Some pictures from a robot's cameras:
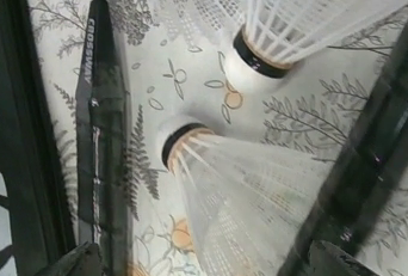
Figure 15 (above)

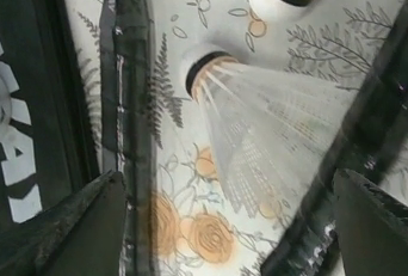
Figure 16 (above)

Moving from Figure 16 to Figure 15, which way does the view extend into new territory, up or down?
Up
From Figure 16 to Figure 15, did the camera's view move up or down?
Up
